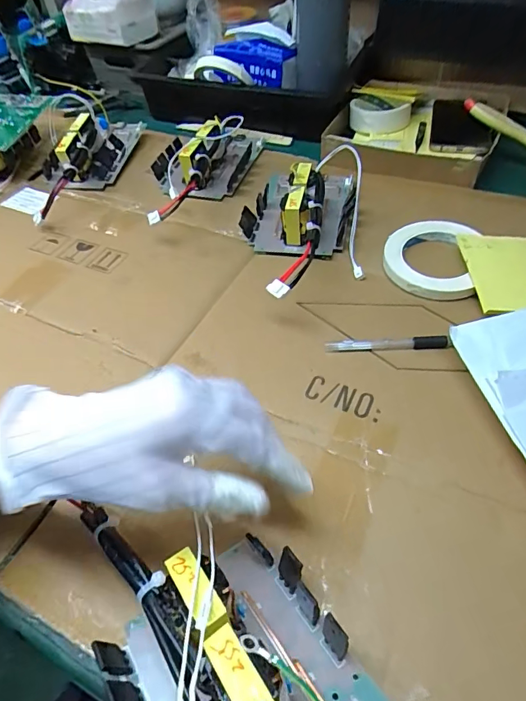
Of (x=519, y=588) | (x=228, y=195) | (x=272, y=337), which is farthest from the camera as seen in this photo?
(x=228, y=195)

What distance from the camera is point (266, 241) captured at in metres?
0.526

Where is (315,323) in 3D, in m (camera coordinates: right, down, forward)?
(0.053, -0.027, 0.440)

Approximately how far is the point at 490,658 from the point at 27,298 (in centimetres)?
51.7

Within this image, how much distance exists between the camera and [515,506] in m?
0.306

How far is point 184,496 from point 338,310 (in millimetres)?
281

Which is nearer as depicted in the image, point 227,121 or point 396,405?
point 396,405

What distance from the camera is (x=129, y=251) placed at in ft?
1.765

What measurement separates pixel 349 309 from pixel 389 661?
0.297 m

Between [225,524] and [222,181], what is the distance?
1.542 feet

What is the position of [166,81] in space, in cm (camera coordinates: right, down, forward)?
(-16.2, -45.0, 73.3)

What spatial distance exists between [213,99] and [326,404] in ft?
1.916

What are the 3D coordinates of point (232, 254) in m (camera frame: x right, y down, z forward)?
(-0.036, -0.113, 0.516)

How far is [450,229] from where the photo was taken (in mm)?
493

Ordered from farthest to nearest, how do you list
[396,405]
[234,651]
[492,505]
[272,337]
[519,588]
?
[272,337] > [396,405] > [492,505] > [519,588] > [234,651]

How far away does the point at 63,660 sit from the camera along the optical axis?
277 millimetres

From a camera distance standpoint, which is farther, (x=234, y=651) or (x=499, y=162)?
(x=499, y=162)

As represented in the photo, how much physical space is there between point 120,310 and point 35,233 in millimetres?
208

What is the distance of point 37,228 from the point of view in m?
0.573

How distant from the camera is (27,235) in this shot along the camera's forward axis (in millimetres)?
574

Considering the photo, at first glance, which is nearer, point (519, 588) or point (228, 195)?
point (519, 588)

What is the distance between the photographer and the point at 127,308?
1.548 feet

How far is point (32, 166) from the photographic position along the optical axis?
2.250ft
